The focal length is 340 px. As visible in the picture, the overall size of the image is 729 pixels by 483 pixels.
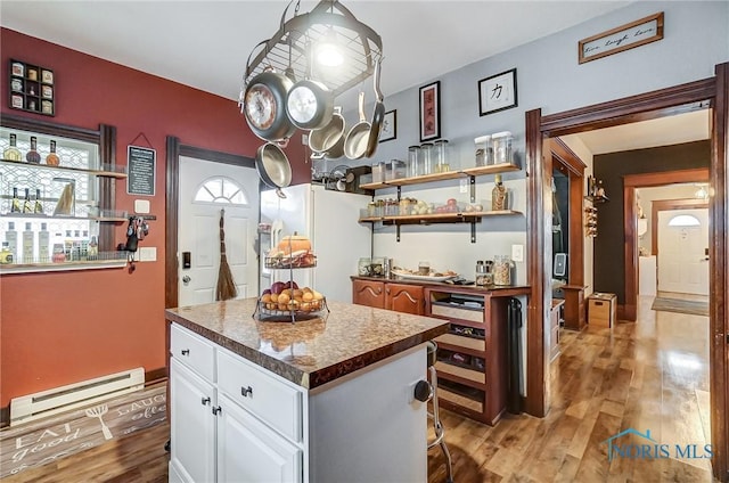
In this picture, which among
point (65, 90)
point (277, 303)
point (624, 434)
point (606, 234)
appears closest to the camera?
point (277, 303)

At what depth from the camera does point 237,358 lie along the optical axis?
1.25 meters

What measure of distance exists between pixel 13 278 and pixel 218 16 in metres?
2.32

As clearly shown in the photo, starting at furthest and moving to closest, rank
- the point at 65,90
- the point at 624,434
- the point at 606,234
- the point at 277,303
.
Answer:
the point at 606,234
the point at 65,90
the point at 624,434
the point at 277,303

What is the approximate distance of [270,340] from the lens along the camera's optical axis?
1.26 m

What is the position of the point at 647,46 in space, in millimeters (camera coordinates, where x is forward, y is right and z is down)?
(2070, 1699, -1173)

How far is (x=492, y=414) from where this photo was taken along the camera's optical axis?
93.5 inches

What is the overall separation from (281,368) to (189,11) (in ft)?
7.82

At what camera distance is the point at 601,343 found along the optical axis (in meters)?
4.17

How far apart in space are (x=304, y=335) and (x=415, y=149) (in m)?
2.23

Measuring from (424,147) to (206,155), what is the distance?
2.11 m

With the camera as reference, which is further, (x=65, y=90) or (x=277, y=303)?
(x=65, y=90)

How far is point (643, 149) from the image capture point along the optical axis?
520 centimetres

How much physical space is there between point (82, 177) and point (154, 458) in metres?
2.19

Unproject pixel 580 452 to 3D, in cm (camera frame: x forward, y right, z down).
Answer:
(204, 128, 125)

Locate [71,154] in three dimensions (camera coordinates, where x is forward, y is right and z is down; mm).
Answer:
(2736, -2327, -691)

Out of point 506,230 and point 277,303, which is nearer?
point 277,303

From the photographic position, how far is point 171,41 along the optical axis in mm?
2559

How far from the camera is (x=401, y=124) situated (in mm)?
3408

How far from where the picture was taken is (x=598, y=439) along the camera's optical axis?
218 centimetres

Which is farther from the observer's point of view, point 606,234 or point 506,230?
point 606,234

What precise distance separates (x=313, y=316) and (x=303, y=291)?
0.42 feet

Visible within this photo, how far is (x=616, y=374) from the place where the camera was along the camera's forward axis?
10.5 ft
